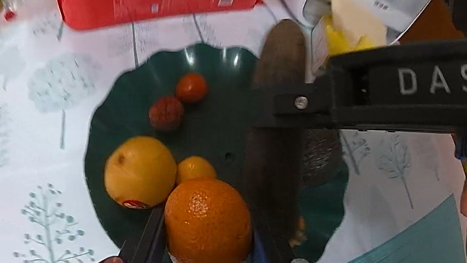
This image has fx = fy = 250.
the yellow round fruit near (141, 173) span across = 5.1cm
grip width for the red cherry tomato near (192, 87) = 2.9cm
